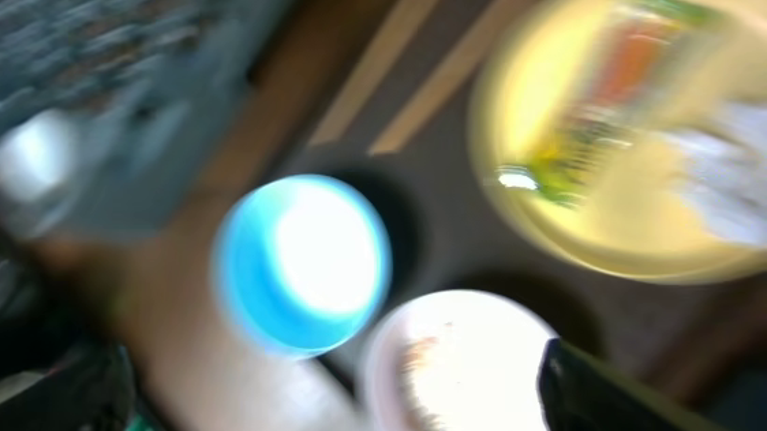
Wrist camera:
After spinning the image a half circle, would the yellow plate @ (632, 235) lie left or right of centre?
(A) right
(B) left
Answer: B
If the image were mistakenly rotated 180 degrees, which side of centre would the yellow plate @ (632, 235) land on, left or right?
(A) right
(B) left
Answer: B
